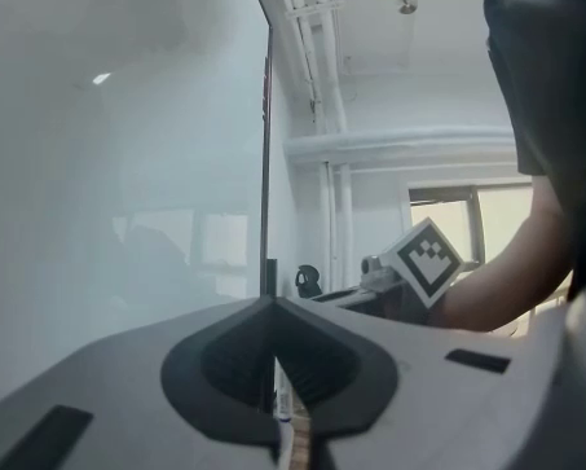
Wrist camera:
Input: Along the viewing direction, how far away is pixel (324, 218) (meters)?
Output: Maybe 1.86 metres.
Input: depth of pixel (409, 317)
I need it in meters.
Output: Its depth is about 0.17 metres.
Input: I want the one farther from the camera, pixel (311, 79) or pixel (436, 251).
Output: I'd go with pixel (311, 79).
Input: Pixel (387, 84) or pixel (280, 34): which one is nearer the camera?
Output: Pixel (280, 34) is closer to the camera.
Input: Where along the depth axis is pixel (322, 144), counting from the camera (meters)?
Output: 1.63 metres or so.
